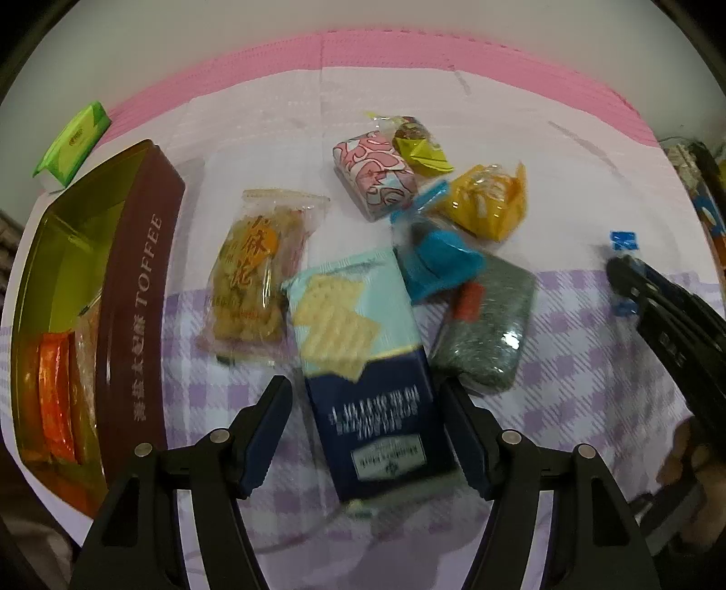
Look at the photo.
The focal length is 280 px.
What depth does the camera see the toffee tin at (136,291) at?
a) 1.8 cm
b) 11.0 cm
c) 6.0 cm
d) 3.3 cm
b
What is the distance between the camera and the counter at (567,150)?
a) 119.3 cm
b) 32.9 cm
c) 62.6 cm
d) 17.3 cm
d
distance from camera to the spot at (358,186)?
a) 8.2 cm
b) 21.7 cm
c) 13.3 cm
d) 5.0 cm
c
how far away is the spot at (176,339) from the camera in this shot
a) 12.9 cm
b) 24.4 cm
c) 6.8 cm
a
which one closer to camera, the spot at (268,421) or the spot at (318,503)?
a) the spot at (268,421)
b) the spot at (318,503)
a
Estimate the camera's range to the spot at (487,380).
a) 3.0 cm
b) 10.9 cm
c) 5.7 cm
b
